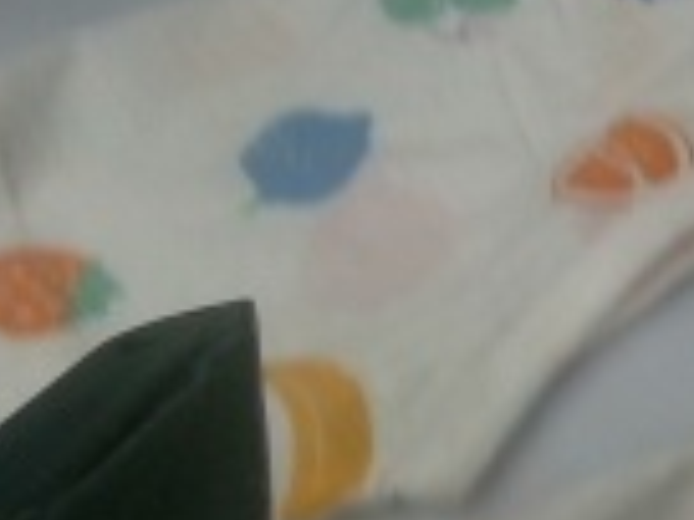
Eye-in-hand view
Q1. Estimate depth: point x=497, y=124. Reply in plain English.
A1. Roughly 23.4 cm from the viewpoint.

Q2. Range to point x=487, y=507? Reply in plain English.
A2. Estimated at 18.2 cm.

Q3. Hey, which is nearer the camera, point x=206, y=170 or point x=293, y=349? Reply in plain English.
A3. I'd say point x=293, y=349.

Q4. distance camera point x=125, y=415
Reply in plain English.
A4. Roughly 7.7 cm.

Q5. Between point x=630, y=313 and point x=645, y=73, what's closest to the camera? Reply in plain English.
A5. Point x=630, y=313, it seems.

Q6. dist point x=645, y=73 to point x=125, y=415? Reply in plain English.
A6. 17.8 cm or so.

